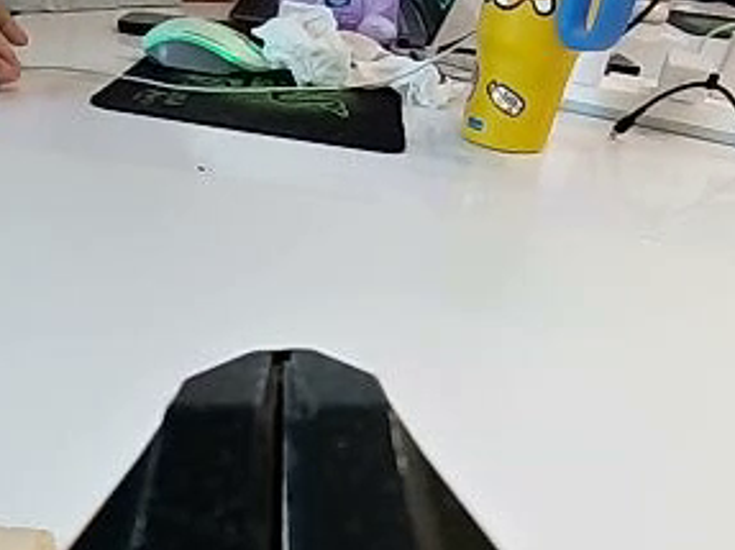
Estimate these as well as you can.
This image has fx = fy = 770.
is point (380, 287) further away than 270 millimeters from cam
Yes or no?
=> yes
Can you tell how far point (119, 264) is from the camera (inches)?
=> 13.9 inches
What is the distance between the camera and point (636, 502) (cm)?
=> 27.1 centimeters
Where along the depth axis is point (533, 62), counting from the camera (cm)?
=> 59.7 centimeters
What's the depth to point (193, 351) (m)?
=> 0.300 meters
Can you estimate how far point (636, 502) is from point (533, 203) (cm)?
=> 28.8 centimeters
